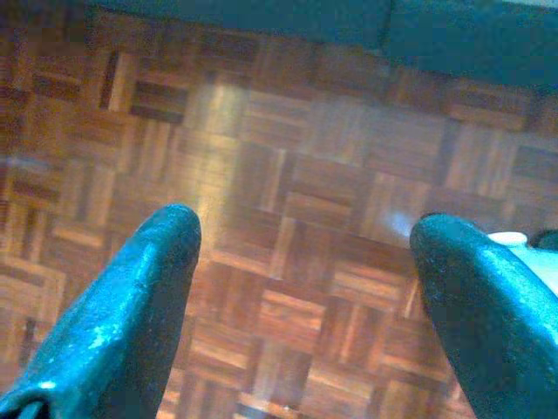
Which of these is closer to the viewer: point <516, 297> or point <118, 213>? Point <516, 297>
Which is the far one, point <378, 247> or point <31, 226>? Point <31, 226>
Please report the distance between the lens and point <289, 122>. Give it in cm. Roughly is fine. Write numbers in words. Seventy centimetres
